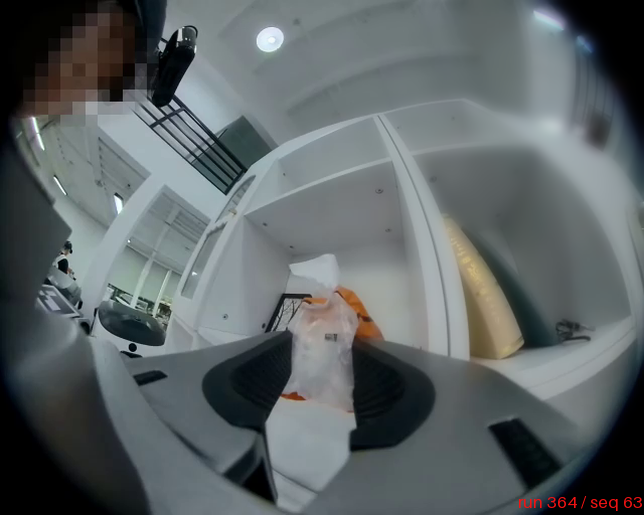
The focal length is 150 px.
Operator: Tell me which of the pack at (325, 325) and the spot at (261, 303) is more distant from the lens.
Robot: spot at (261, 303)
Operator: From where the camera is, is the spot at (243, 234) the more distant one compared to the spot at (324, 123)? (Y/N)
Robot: N
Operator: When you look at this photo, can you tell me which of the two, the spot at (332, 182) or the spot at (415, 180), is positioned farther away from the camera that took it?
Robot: spot at (332, 182)
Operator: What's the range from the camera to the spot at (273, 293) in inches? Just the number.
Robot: 17.3
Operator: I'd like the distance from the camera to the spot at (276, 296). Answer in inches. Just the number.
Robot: 17.6
